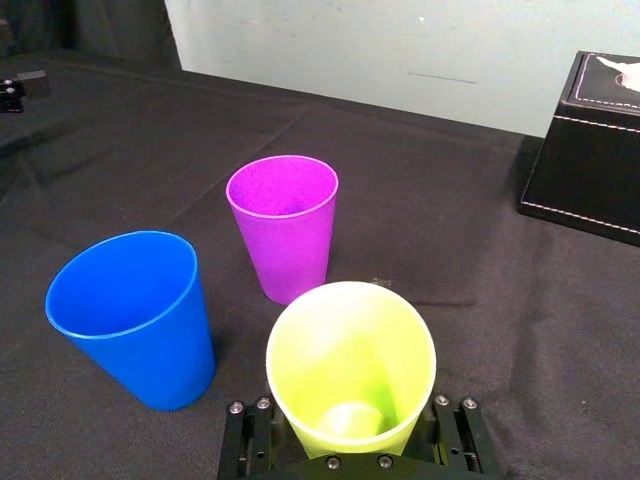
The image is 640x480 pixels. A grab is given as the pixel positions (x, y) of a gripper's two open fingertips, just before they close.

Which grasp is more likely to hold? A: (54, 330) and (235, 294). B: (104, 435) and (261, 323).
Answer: A

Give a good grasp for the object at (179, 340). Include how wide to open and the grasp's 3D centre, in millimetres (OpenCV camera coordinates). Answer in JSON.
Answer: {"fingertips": [[53, 369], [226, 278]], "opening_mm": 86, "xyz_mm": [-86, 36, 191]}

